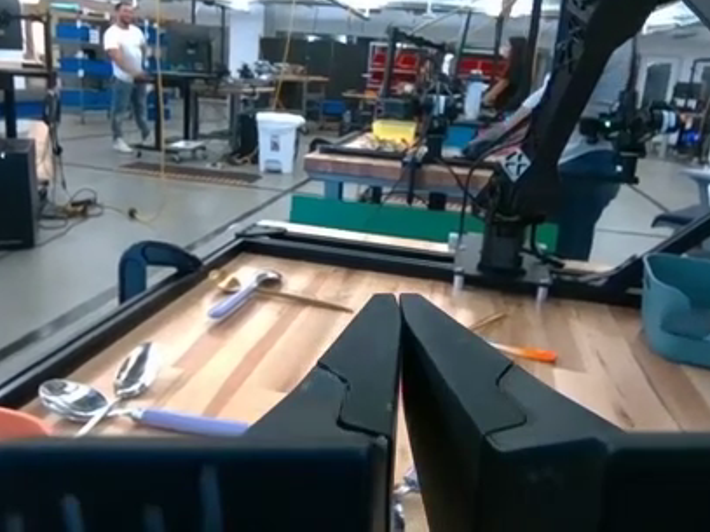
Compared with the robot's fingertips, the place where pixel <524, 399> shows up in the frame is lower.
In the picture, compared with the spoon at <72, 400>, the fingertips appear higher.
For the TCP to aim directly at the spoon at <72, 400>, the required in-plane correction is 22 centimetres to the left and 21 centimetres down.
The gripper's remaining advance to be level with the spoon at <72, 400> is 25 centimetres.
